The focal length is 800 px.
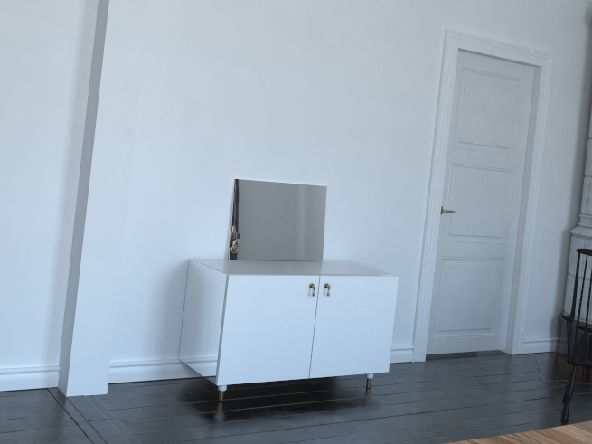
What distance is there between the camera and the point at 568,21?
6418mm

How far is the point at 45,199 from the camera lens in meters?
4.46

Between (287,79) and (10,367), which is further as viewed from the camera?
(287,79)

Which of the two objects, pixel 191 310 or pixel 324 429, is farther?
pixel 191 310

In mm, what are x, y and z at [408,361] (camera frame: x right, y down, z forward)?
(833, 1018, 5930)

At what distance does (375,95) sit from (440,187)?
0.90 m

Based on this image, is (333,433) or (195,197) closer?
(333,433)

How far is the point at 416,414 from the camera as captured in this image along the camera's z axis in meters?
4.73

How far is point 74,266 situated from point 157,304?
60 cm

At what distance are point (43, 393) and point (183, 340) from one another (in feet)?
2.77

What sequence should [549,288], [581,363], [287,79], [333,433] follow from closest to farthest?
[333,433] < [581,363] < [287,79] < [549,288]

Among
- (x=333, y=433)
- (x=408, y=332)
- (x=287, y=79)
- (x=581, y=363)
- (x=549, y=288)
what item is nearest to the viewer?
(x=333, y=433)

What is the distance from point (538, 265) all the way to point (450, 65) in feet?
6.27

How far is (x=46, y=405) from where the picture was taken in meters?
4.31

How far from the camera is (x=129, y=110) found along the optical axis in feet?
14.5

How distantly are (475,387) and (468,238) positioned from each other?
4.15ft

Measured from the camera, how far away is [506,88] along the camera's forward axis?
622 centimetres

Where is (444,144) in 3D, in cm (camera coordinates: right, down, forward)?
(110, -58, 585)

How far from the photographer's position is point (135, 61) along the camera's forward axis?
4.39 meters

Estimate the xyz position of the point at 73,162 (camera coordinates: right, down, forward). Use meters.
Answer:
(-1.24, -0.34, 4.50)

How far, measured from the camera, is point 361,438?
4255 mm

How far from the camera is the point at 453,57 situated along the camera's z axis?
5789 millimetres

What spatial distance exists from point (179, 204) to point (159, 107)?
0.60 meters
